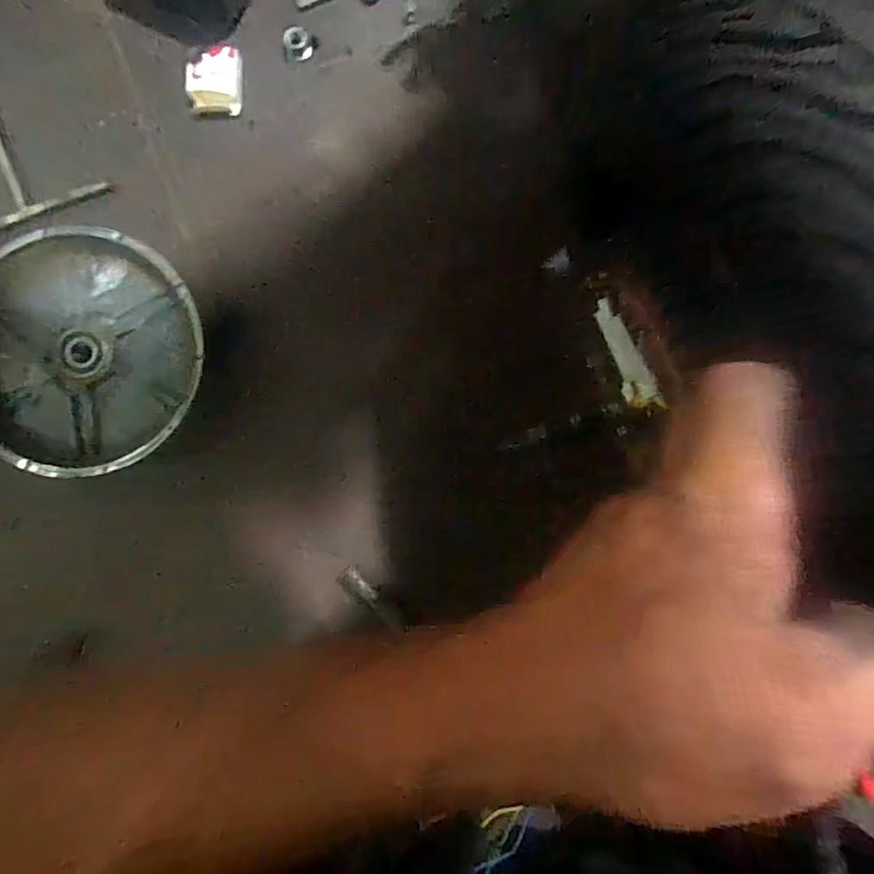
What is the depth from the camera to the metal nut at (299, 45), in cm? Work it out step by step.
Edges: (298, 25), (298, 61)
Physical span across the line of sight ≈ 3.7 cm
Span in the image = 61 - 25 = 36 px
Focal length ≈ 490 px
Depth = focal length × physical span / span in the image = 490 × 3.7 / 36 = 50.4 cm
